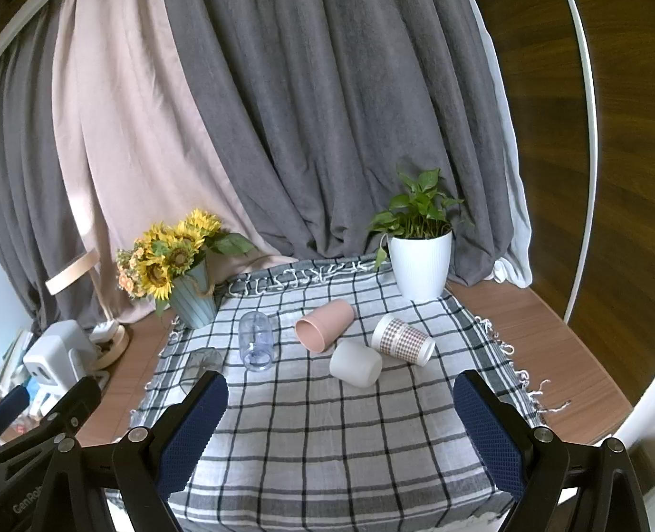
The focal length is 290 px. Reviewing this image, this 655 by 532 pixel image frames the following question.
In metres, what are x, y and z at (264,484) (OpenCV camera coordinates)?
(-0.088, 0.288, 0.304)

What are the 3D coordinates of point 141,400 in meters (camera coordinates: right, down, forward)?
(-0.397, 0.272, 0.476)

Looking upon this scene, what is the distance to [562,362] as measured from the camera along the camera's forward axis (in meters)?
0.369

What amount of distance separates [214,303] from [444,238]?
0.569 metres

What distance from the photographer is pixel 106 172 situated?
578 mm

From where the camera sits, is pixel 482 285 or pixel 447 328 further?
pixel 482 285

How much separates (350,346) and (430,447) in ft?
0.647

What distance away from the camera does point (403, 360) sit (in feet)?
1.495

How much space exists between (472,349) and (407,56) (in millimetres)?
592

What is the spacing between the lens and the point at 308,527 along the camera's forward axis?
0.247 meters

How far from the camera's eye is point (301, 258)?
0.821 meters

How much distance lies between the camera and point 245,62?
1.689ft

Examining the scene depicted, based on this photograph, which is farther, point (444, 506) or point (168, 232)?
point (168, 232)

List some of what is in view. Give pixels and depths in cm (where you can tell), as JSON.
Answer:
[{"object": "clear cup", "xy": [255, 342]}, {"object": "brown-checked paper cup", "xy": [401, 339], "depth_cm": 44.6}, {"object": "white cup", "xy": [356, 363], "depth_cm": 41.9}]

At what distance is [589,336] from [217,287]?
0.897 metres

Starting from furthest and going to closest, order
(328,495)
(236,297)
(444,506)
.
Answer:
(236,297)
(328,495)
(444,506)

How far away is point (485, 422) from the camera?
7.3 centimetres

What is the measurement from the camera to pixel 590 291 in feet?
1.210
